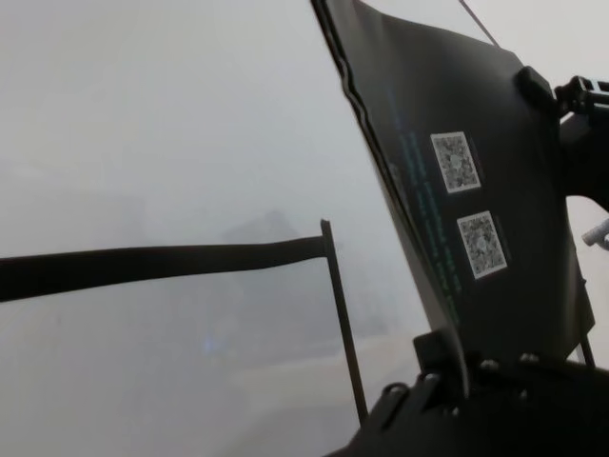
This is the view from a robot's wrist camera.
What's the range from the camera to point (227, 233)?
31.7 cm
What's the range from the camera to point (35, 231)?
21.5 cm
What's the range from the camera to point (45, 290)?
22.0 cm
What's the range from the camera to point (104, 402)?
23.3 cm
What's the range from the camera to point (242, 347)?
31.2 cm
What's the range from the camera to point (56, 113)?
23.2 cm
